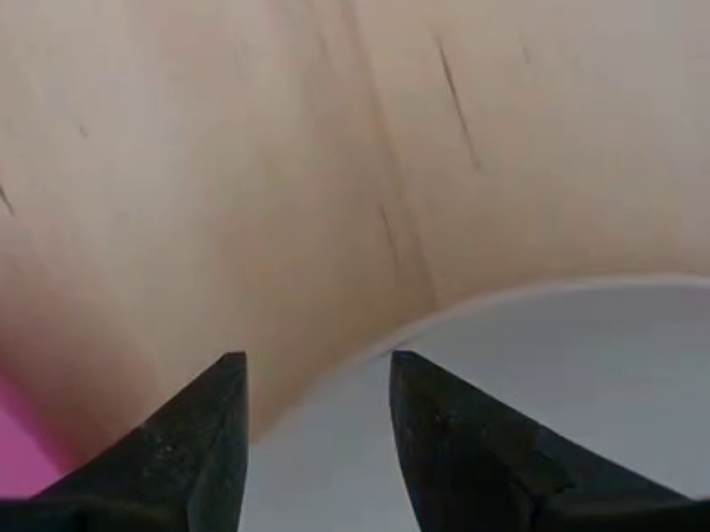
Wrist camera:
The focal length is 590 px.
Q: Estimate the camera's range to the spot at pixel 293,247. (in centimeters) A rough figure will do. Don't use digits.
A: thirteen centimetres
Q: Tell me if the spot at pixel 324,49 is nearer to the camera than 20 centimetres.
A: yes
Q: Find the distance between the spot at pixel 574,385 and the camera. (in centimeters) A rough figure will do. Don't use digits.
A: fourteen centimetres
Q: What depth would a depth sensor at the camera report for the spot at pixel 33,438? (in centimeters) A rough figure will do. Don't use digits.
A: twelve centimetres
